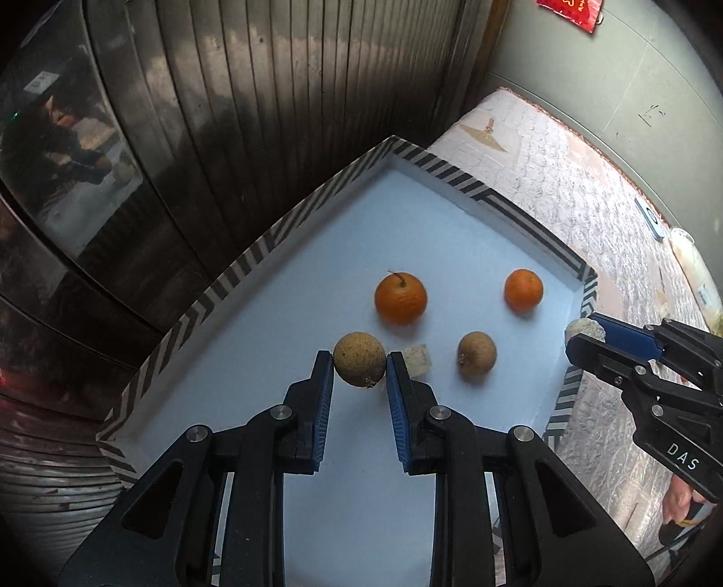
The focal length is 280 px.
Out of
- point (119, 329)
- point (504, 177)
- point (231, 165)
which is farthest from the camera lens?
point (504, 177)

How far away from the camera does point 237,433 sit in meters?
0.073

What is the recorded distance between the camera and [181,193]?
0.166 meters

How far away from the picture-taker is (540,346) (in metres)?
0.182

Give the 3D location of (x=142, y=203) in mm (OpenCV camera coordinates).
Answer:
(-142, -61, 136)

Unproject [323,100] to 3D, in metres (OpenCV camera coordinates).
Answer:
(-0.037, -0.210, 0.246)

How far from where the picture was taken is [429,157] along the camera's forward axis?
214 mm

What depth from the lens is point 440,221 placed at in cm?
22.4

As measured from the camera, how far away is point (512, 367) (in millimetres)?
174

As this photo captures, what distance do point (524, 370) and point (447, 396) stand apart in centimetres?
6.6

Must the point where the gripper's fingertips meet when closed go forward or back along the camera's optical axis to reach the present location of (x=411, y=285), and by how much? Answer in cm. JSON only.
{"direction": "forward", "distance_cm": 3.0}

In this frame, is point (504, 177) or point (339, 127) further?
point (339, 127)

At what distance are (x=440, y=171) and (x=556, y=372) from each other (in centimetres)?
19.3

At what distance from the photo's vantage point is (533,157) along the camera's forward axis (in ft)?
0.995

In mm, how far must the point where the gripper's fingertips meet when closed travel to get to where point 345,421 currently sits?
46

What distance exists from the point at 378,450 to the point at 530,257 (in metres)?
0.206

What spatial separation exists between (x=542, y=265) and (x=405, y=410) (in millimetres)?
214

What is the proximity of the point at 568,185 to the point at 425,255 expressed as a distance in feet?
0.952

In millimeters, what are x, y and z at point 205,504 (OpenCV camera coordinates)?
(-37, 50, 45)

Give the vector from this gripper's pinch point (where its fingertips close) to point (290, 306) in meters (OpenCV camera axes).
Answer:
(-0.044, -0.027, 0.051)

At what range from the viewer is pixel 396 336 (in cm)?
17.9

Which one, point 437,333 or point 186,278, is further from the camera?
point 186,278

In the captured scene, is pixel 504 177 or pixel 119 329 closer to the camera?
pixel 119 329

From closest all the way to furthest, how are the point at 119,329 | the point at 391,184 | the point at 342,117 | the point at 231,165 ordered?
the point at 119,329 → the point at 231,165 → the point at 391,184 → the point at 342,117

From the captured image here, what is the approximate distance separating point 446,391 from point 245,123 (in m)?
0.253

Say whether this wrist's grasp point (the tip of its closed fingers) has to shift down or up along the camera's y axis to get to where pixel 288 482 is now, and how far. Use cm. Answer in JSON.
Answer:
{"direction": "down", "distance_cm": 7.6}

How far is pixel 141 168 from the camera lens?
12.1 cm
